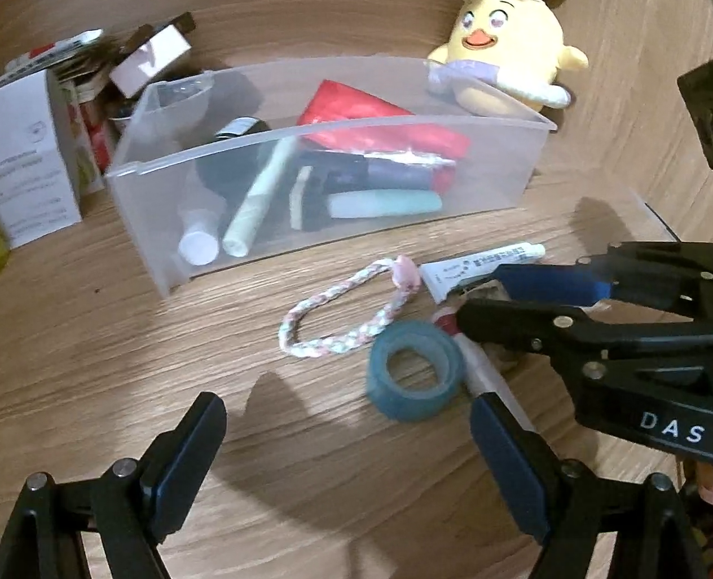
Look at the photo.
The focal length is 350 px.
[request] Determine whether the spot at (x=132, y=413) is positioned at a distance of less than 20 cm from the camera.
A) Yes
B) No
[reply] A)
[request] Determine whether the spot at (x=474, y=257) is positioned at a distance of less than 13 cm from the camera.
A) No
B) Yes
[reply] A)
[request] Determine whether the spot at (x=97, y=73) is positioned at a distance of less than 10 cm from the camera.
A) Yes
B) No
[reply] B)
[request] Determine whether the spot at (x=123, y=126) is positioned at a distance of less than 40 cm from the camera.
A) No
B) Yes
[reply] B)
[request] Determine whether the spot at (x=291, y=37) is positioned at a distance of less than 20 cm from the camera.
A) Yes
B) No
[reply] B)
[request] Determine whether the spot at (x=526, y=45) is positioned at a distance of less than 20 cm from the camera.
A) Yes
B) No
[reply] B)
